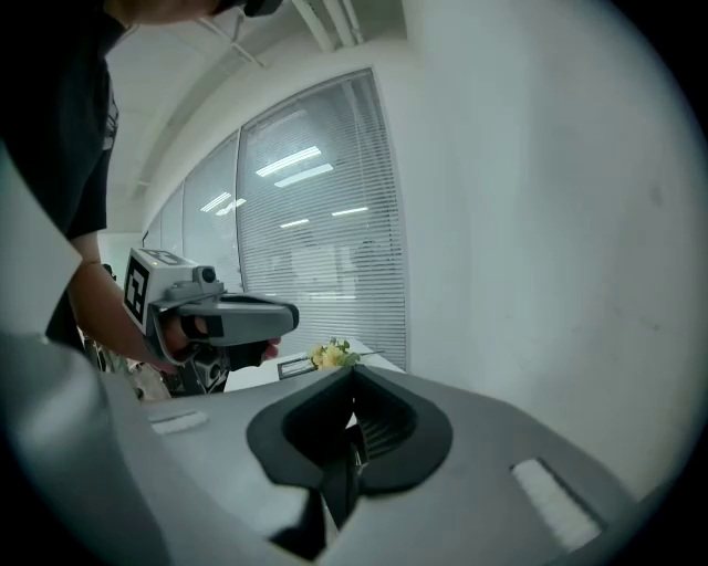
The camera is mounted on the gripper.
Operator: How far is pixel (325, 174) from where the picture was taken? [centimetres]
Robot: 80.1 cm
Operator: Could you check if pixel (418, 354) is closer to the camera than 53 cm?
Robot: No
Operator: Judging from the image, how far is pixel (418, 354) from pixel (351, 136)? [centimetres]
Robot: 120.8 cm
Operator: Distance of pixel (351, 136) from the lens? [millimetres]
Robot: 726 mm
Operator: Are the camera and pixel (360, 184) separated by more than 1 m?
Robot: No
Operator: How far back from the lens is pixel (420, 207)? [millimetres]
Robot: 695 mm
